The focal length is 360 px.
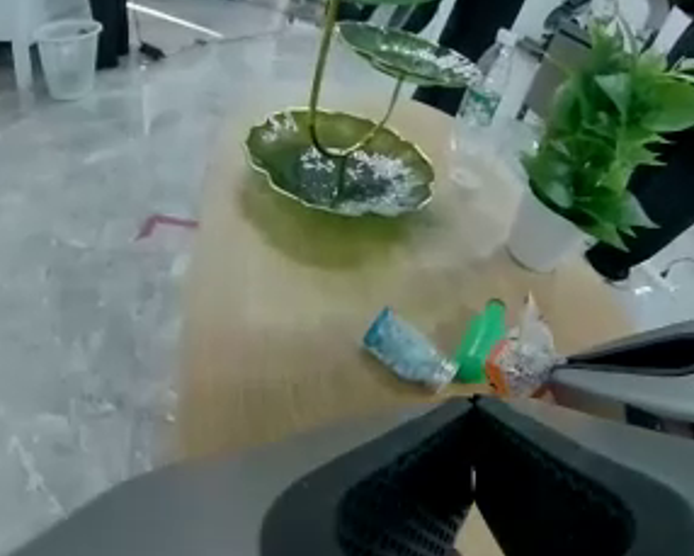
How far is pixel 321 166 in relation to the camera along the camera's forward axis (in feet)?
1.597

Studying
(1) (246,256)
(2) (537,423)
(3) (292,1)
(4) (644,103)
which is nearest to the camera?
(2) (537,423)

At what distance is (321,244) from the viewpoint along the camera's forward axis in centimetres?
40.8

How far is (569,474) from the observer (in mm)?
61

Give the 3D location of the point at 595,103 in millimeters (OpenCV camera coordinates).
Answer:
(206, -149, 241)

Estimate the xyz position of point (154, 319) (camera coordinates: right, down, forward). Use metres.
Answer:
(-0.422, 0.096, 0.827)

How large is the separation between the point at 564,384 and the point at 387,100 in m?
0.703

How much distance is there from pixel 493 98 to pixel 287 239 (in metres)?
0.421

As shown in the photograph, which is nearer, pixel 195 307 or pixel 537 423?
pixel 537 423

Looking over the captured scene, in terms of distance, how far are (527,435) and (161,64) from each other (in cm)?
213.0

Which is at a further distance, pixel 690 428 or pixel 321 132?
pixel 321 132

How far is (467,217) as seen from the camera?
49.0 cm

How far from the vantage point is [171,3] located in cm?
235.7

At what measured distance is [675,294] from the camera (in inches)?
47.82

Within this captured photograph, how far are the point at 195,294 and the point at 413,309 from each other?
0.202 meters

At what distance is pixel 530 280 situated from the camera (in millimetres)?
423

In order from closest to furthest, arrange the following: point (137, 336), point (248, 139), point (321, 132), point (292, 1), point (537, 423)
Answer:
point (537, 423), point (248, 139), point (321, 132), point (137, 336), point (292, 1)

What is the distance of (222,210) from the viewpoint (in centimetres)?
41.6

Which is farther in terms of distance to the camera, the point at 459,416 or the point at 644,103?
the point at 644,103

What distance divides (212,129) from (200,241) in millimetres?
1151

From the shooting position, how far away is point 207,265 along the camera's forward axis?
1.191 ft

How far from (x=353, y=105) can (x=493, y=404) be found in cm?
66.7

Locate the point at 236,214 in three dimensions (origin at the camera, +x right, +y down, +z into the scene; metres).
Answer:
(-0.122, -0.066, 0.414)
